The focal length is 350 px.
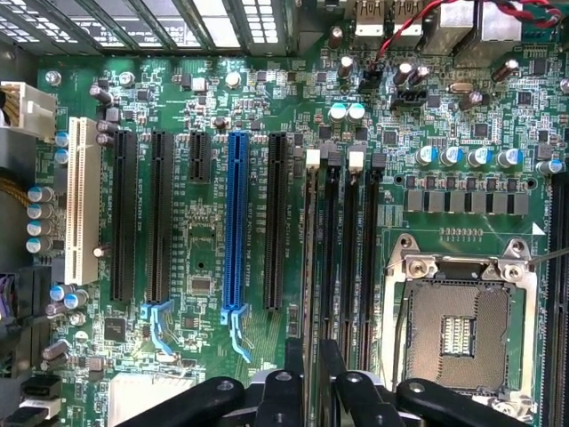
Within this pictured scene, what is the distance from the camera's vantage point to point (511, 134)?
178 mm

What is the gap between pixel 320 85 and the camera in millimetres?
184

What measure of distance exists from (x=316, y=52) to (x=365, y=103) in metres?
0.038

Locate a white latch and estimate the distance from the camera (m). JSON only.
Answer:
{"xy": [311, 159], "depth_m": 0.166}

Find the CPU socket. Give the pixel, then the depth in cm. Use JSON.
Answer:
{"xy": [462, 325], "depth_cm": 17.9}

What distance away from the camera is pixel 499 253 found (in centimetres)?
17.9

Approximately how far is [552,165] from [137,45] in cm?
21.7

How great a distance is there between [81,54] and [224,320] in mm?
164

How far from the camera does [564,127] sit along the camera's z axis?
17.6cm

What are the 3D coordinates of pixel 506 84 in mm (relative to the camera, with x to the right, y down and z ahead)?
(114, -69, 178)

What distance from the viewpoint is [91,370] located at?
0.632 ft

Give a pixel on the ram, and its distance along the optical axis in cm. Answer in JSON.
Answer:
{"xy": [308, 258], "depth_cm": 18.2}

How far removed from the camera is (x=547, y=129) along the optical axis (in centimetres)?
17.6

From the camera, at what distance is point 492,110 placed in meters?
0.178

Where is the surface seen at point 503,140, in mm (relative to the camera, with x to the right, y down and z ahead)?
(113, -39, 178)

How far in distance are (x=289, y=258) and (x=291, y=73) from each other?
9.8cm

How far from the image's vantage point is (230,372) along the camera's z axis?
7.42 inches
